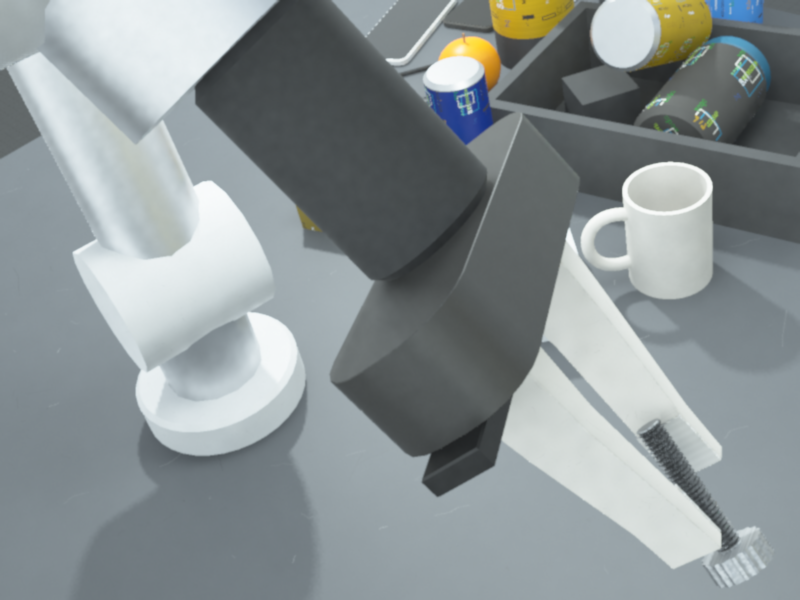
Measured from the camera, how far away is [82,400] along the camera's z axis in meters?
0.904

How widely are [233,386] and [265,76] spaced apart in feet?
1.955

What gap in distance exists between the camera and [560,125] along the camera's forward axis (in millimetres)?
944

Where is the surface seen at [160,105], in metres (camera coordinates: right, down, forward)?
(-0.052, -0.042, 0.234)

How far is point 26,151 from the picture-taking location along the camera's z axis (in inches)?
48.99

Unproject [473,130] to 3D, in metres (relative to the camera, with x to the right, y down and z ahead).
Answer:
(0.064, -0.147, 0.934)

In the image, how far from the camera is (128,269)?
73.5cm

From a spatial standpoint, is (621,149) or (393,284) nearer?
(393,284)

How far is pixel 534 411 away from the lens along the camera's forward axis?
261 mm

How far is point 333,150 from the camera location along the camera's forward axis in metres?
0.250

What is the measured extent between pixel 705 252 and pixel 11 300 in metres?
0.639

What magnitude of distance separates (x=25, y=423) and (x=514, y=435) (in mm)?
718

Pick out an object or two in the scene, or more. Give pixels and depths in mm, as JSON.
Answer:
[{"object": "can", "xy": [649, 32], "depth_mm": 918}, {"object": "mug", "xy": [661, 238], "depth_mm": 818}]

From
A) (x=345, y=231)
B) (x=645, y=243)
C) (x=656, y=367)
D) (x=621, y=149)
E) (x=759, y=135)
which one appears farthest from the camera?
(x=759, y=135)

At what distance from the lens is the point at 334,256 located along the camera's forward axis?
3.226 ft

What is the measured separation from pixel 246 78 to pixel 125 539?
1.983ft

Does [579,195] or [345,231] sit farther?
[579,195]

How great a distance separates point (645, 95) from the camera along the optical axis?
1.074m
